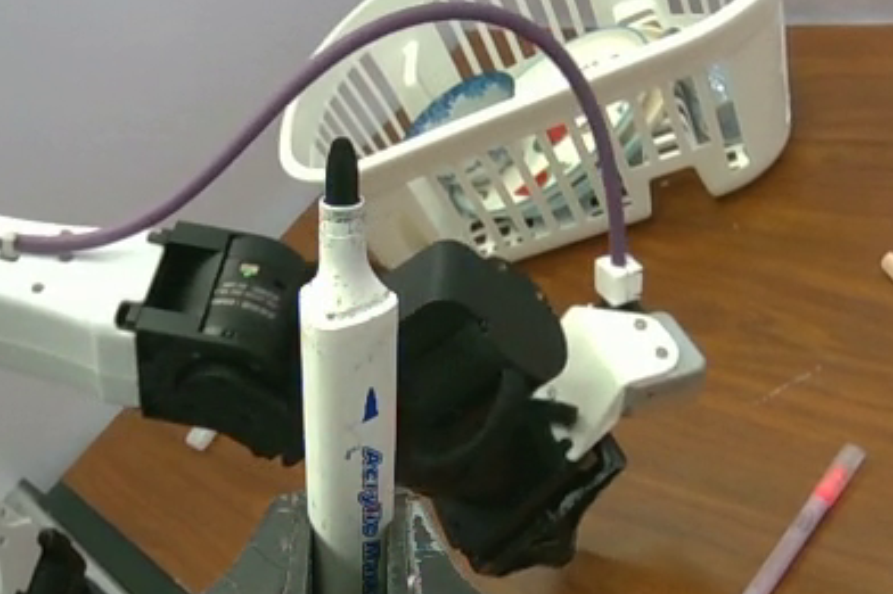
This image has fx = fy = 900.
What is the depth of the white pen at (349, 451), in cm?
12.1
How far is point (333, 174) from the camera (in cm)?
10.5
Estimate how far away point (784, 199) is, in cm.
65.9
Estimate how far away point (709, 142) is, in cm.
63.9
